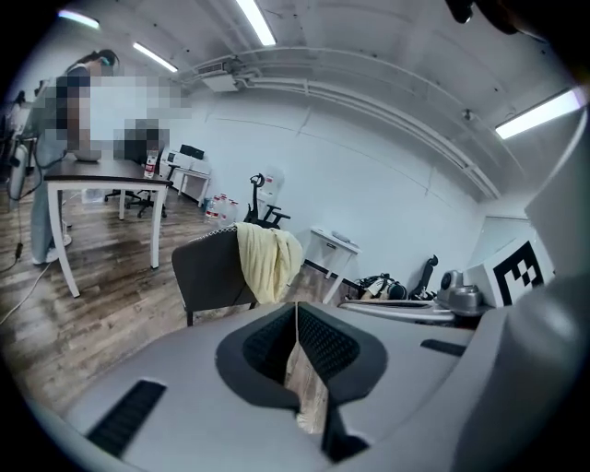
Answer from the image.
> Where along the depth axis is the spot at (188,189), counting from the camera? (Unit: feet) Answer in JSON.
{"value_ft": 9.2}
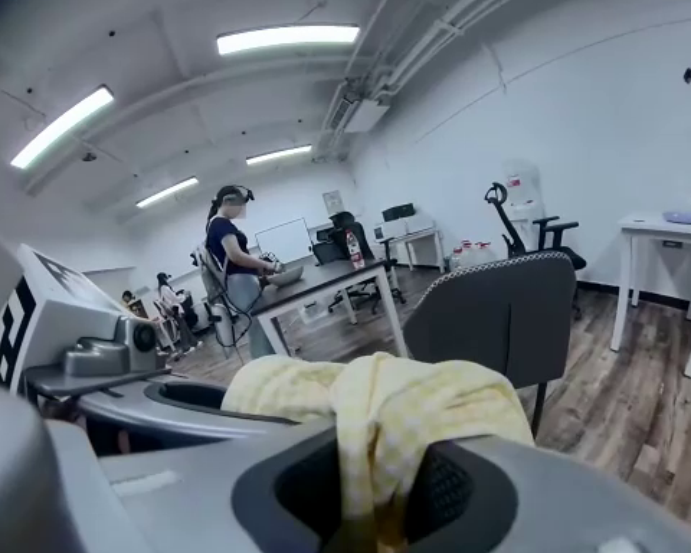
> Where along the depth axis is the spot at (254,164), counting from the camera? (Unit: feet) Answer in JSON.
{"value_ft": 15.0}
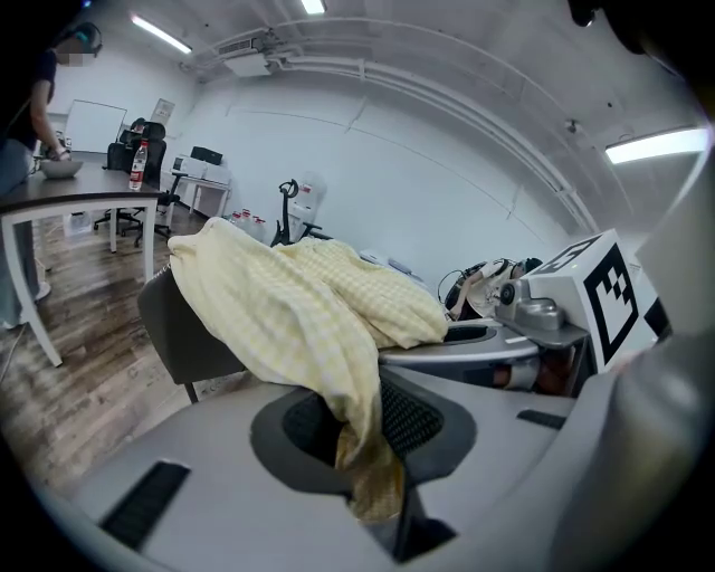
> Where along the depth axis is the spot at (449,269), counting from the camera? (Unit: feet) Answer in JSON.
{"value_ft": 6.6}
